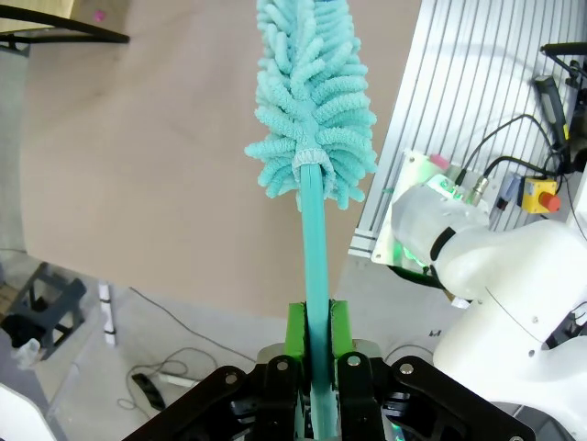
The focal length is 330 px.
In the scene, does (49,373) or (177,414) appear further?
(49,373)

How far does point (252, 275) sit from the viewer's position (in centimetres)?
53.0

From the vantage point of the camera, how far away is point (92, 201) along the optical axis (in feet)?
1.542

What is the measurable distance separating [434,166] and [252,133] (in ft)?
1.200

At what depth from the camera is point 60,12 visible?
0.227 metres

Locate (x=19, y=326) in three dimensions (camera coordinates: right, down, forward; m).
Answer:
(-1.311, 0.473, 1.127)

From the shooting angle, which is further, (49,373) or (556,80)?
(49,373)

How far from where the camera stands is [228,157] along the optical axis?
1.500 feet

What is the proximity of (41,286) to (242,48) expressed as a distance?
6.064 ft

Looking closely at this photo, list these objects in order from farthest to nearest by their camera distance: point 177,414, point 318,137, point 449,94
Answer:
point 449,94 > point 318,137 > point 177,414

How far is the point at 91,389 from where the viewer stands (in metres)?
1.887

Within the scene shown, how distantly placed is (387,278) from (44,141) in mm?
1501

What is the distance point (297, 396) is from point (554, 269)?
1.119 feet

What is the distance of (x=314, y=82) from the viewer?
14.7cm

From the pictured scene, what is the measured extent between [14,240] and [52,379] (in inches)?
47.75

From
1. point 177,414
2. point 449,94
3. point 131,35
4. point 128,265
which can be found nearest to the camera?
point 177,414

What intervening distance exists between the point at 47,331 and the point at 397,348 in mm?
1858

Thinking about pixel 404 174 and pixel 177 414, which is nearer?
pixel 177 414

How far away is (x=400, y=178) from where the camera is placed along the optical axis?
24.35 inches

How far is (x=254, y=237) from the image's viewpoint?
505mm

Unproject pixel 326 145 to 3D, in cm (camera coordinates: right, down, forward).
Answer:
(1.3, -3.6, 14.6)

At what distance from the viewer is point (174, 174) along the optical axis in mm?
462

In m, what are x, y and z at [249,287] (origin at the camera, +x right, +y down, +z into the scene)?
(-0.077, 0.100, 0.539)
